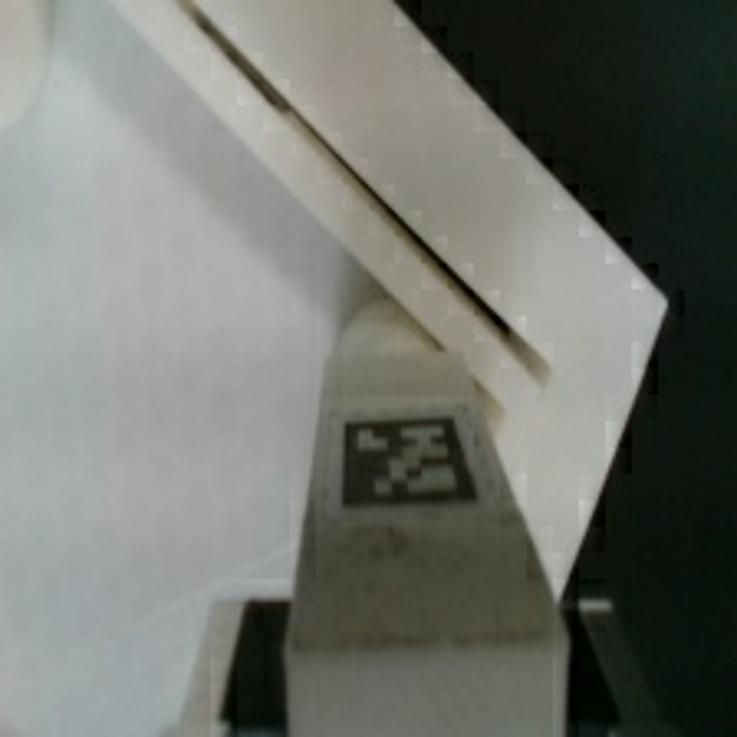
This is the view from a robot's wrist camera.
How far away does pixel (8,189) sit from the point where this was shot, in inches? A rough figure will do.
Somewhere near 5in.

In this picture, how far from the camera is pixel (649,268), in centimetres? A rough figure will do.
I'd estimate 15cm.

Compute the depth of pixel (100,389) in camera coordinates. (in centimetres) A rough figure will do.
14cm.

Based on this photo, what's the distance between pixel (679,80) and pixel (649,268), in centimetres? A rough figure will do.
Around 3cm, point to point.

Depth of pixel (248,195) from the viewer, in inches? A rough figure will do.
Estimated at 5in.

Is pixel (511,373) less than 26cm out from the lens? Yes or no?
yes

